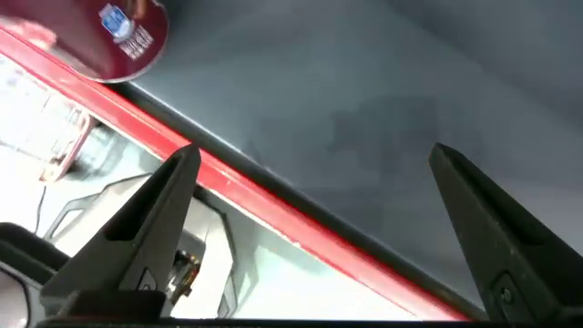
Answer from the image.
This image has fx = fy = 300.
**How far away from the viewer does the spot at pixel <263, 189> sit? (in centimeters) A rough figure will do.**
18 cm

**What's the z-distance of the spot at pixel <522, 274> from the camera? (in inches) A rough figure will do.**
3 in

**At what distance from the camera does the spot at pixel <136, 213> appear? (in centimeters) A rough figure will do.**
9 cm

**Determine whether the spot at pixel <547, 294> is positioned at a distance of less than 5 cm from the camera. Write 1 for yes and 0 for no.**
0

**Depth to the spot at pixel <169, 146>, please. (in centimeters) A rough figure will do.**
18 cm

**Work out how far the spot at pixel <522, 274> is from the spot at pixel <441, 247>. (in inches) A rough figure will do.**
5 in

